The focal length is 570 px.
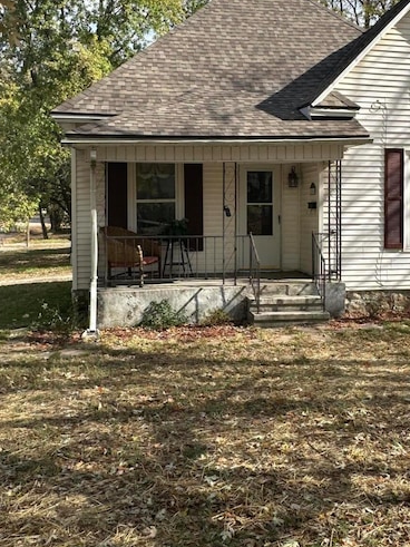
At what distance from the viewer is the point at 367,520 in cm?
386

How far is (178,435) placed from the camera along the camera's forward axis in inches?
215

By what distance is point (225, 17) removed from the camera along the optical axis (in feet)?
42.1

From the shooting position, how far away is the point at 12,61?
885 inches

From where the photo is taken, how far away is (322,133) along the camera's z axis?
9.80m

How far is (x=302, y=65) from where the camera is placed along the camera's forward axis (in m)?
12.0

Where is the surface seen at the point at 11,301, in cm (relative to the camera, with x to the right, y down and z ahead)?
(-461, 63, 1398)

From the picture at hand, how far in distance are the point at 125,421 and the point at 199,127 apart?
5757 millimetres

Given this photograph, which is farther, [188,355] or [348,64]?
[348,64]

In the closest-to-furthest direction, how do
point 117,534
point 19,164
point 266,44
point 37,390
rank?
point 117,534, point 37,390, point 266,44, point 19,164

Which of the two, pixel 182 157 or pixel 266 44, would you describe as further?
pixel 266 44

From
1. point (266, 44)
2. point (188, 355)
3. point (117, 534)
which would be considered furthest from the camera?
point (266, 44)

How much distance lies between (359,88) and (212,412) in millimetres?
7394

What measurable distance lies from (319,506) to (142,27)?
22389 mm

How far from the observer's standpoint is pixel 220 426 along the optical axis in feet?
18.5

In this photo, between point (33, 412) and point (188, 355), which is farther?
point (188, 355)

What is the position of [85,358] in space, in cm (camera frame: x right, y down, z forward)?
(-170, 119, 837)

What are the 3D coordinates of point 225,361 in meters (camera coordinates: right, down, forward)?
(0.30, 1.21, 8.01)

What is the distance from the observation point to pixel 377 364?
25.3 ft

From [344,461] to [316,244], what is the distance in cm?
645

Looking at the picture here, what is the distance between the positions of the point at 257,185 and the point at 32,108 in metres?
11.9

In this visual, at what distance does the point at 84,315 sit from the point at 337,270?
190 inches

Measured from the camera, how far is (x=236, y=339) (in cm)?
927
